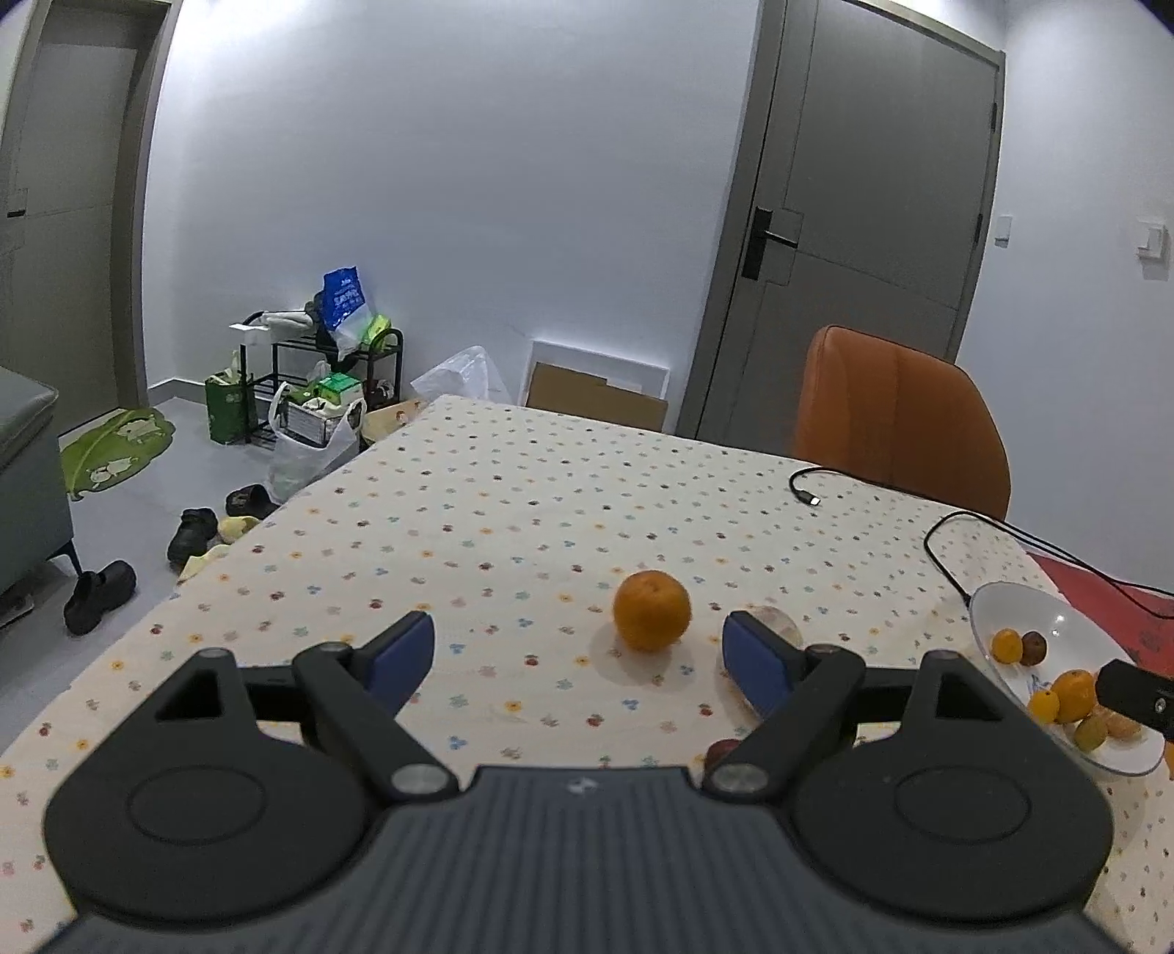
* **farther one between the small orange at (650,607) and the white plate:** The white plate.
* **required jaw opening for the small orange at (650,607):** 1.6 inches.
